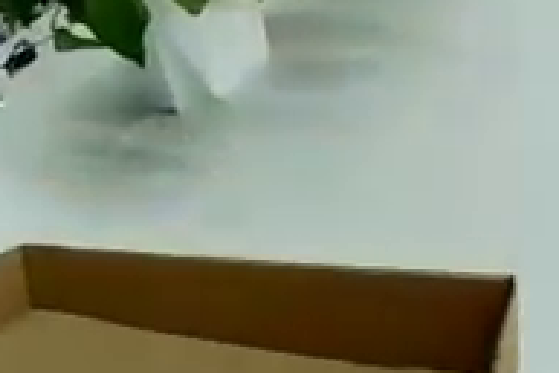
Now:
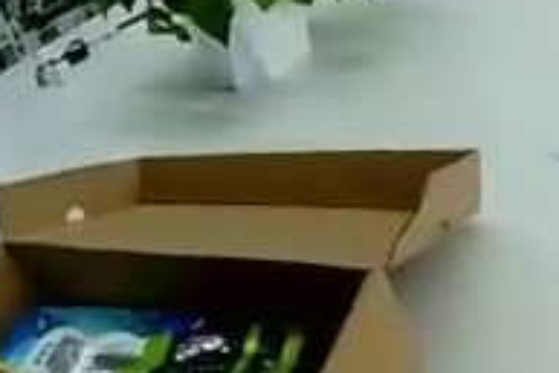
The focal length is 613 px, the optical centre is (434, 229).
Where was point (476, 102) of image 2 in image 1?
[494, 141]
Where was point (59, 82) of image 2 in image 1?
out of view
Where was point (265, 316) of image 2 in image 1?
out of view
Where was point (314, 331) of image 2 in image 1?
out of view
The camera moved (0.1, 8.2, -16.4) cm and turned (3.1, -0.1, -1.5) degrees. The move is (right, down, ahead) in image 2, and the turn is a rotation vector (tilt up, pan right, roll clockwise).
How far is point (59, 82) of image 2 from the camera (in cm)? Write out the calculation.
Match in image 1: out of view, so can't triangulate
Depth by eye ≈ 100.4 cm
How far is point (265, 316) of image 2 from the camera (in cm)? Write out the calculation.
Match in image 1: out of view, so can't triangulate
Depth by eye ≈ 28.7 cm
